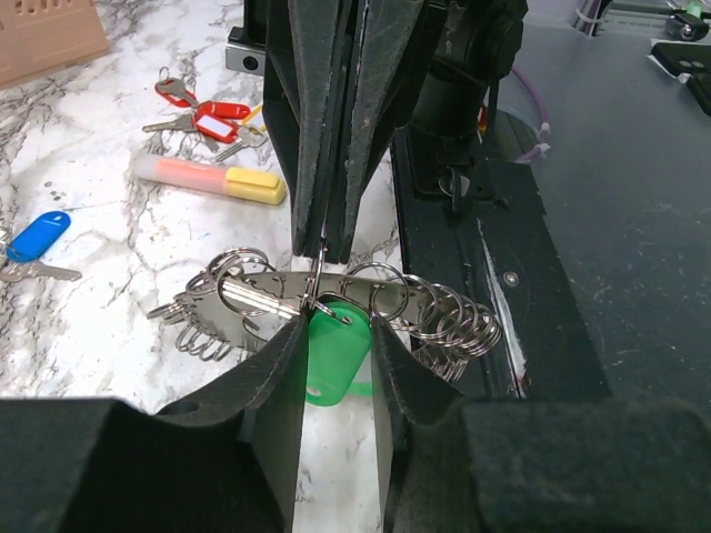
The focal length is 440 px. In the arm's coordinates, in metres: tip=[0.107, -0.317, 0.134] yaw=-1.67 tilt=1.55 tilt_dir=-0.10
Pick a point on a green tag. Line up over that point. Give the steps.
Green tag: pixel (339, 347)
Going straight down, the gripper lands at: (339, 327)
Offset right in the image ≈ 0.000 m
Offset up in the image ≈ -0.005 m
Image right, in the arm's axes = (cos(yaw), sin(yaw)) = (cos(-1.67), sin(-1.67)) = (-0.099, -0.995)
Image up, in the arm's axes = (-sin(yaw), cos(yaw)) = (0.995, -0.099)
Move = offset right * image right + offset up * image up = 0.000 * (-0.099, -0.995) + (-0.005) * (0.995, -0.099) = (-0.005, 0.000) m
New position = tip + move = (0.107, -0.317) + (-0.005, 0.000) = (0.102, -0.317) m
Distance to move = sqrt((-0.005)^2 + 0.000^2) = 0.005 m
Lined up to begin with (within 0.02 m)? 0.005 < 0.02, so yes
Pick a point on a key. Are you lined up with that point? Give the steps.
Key: pixel (33, 269)
Going straight down, the gripper lands at: (339, 327)
Offset right in the image ≈ -0.201 m
Offset up in the image ≈ 0.102 m
Image right, in the arm's axes = (cos(yaw), sin(yaw)) = (cos(-1.67), sin(-1.67)) = (-0.099, -0.995)
Image up, in the arm's axes = (-sin(yaw), cos(yaw)) = (0.995, -0.099)
Move = offset right * image right + offset up * image up = -0.201 * (-0.099, -0.995) + 0.102 * (0.995, -0.099) = (0.121, 0.190) m
New position = tip + move = (0.107, -0.317) + (0.121, 0.190) = (0.228, -0.127) m
Distance to move = sqrt(0.121^2 + 0.190^2) = 0.225 m
Lined up (within 0.02 m)? 0.225 >= 0.02, so no
